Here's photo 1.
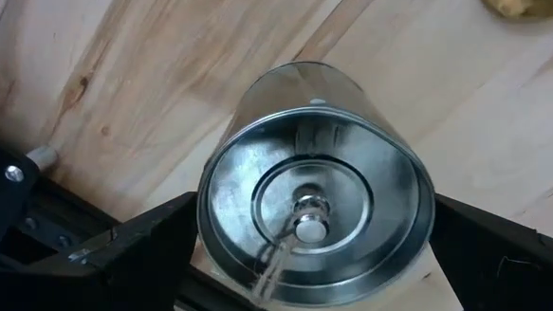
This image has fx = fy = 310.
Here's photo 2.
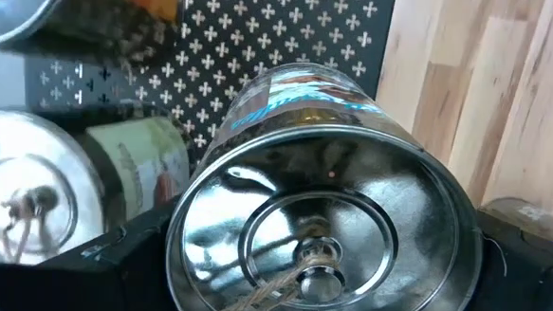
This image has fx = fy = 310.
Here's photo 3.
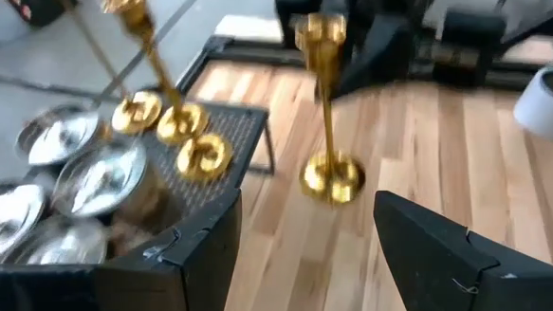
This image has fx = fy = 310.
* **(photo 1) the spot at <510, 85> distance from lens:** 0.18 metres
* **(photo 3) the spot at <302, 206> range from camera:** 0.47 metres
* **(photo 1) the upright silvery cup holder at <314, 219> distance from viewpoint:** 0.09 metres
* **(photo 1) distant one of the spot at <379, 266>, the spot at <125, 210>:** the spot at <125, 210>
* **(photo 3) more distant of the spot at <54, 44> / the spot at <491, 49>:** the spot at <54, 44>
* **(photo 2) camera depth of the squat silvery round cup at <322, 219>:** 0.07 metres
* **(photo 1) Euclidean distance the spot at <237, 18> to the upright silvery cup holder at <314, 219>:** 0.12 metres
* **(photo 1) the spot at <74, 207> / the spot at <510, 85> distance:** 0.29 metres
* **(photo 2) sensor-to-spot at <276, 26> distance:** 0.17 metres
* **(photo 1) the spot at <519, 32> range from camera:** 0.16 metres
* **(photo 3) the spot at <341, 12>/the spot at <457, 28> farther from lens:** the spot at <341, 12>
